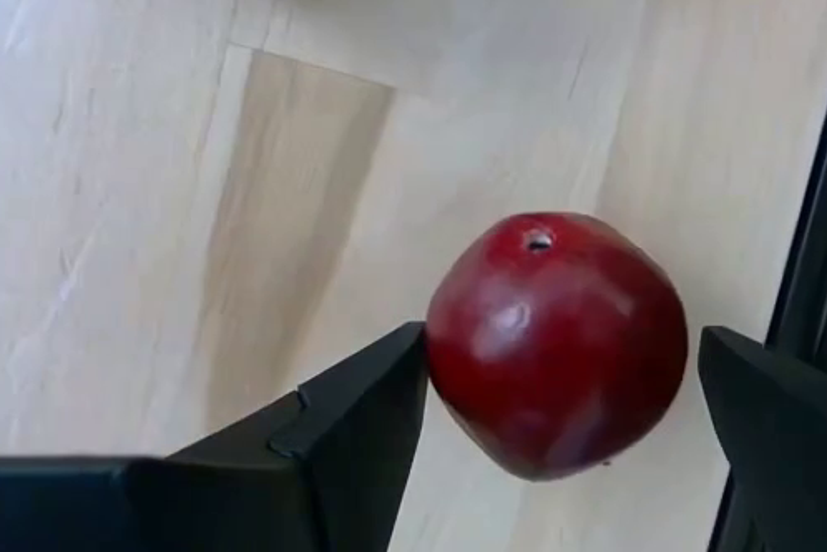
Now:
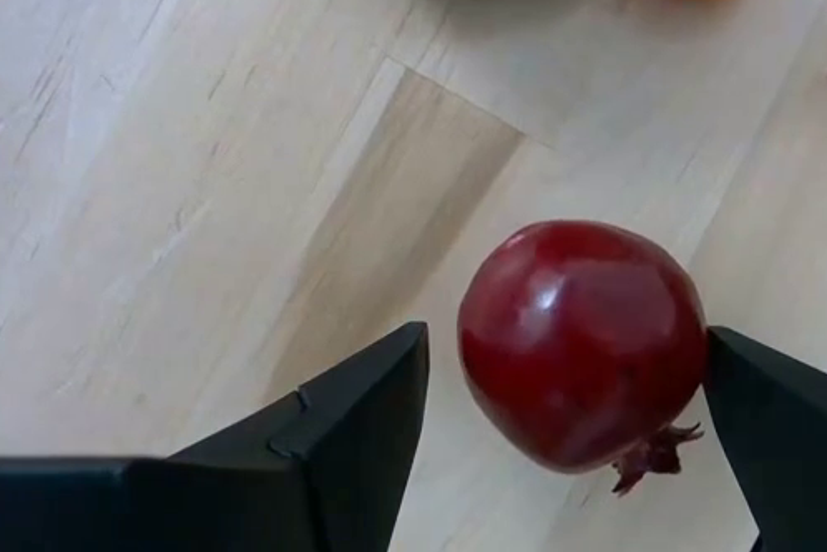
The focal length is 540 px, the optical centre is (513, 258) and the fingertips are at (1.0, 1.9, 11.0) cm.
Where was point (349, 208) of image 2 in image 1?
[236, 211]
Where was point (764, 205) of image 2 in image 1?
[669, 102]
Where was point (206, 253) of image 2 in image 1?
[104, 293]
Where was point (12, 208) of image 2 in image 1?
out of view
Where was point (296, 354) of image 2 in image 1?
[225, 371]
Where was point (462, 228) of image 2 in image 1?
[357, 201]
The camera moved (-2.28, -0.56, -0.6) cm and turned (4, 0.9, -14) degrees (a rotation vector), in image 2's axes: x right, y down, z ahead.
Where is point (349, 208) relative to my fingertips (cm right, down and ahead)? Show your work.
Match in image 1: (236, 211)
Lens distortion: small
With the camera's turn undone = (236, 211) rotated by (-4, -0.9, 14) degrees = (243, 182)
Disparity in x = 243 - 349 = -106 px
Pixels from centre = 243 - 513 = -270 px
Depth = (focal length * move right - pixels from centre * move ahead) / disparity = (540 * (-2.28) - (-270) * (-0.6)) / (-106) = (-1231.2 - 162) / (-106) = -1393.2 / (-106) = 13.1 cm
Right of the camera = (x - centre x) * depth / focal length = (349 - 513) * 13.1 / 540 = -4.0 cm
Down from the camera = (y - centre y) * depth / focal length = (208 - 258) * 13.1 / 540 = -1.2 cm
Offset = (right, down, depth) - fingertips = (-4.0, -1.2, 13.1) - (1.0, 1.9, 11.0) = (-5.0, -3.1, 2.1) cm
Between the fingers? no
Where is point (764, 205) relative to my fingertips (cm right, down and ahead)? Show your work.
Match in image 1: (669, 102)
Lens distortion: small
With the camera's turn undone = (669, 102) rotated by (-4, -0.9, 14) degrees = (686, 183)
Disparity in x = 686 - 764 = -78 px
Pixels from centre = 686 - 513 = 173 px
Depth = (focal length * move right - pixels from centre * move ahead) / disparity = (540 * (-2.28) - 173 * (-0.6)) / (-78) = (-1231.2 - (-103.8)) / (-78) = -1127.4 / (-78) = 14.5 cm
Right of the camera = (x - centre x) * depth / focal length = (764 - 513) * 14.5 / 540 = 6.7 cm
Down from the camera = (y - centre y) * depth / focal length = (205 - 258) * 14.5 / 540 = -1.4 cm
Offset = (right, down, depth) - fingertips = (6.7, -1.4, 14.5) - (1.0, 1.9, 11.0) = (5.7, -3.3, 3.5) cm
Between the fingers? no
